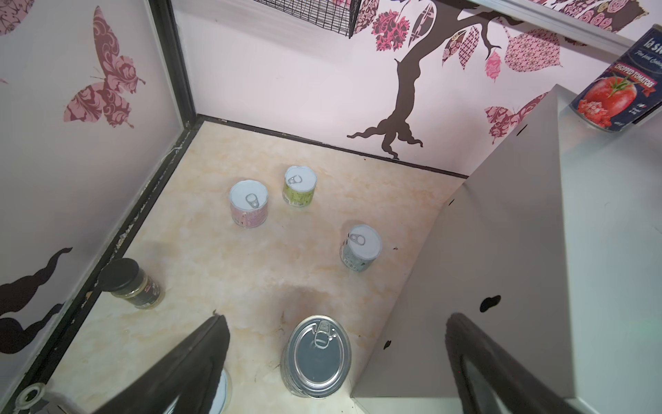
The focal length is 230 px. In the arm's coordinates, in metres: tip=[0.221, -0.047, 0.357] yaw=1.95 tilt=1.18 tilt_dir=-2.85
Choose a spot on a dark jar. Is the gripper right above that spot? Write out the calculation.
Dark jar: pixel (125, 279)
Going straight down, the gripper lands at: (284, 385)
Gap right in the picture ≈ -0.219 m
Gap up in the picture ≈ 0.097 m
Picture right, in the arm's axes = (cos(yaw), sin(yaw)) = (cos(1.95), sin(1.95)) = (-0.370, 0.929)
Picture up, in the arm's axes = (-sin(yaw), cos(yaw)) = (-0.929, -0.370)
Move = gap right × picture right + gap up × picture up = -0.219 × (-0.370, 0.929) + 0.097 × (-0.929, -0.370) = (-0.009, -0.239) m
Goal = tip + move = (0.221, -0.047) + (-0.009, -0.239) = (0.212, -0.286) m
Length of the move = √((-0.009)² + (-0.239)²) = 0.239 m
Lined up (within 0.02 m)? 0.239 ≥ 0.02, so no
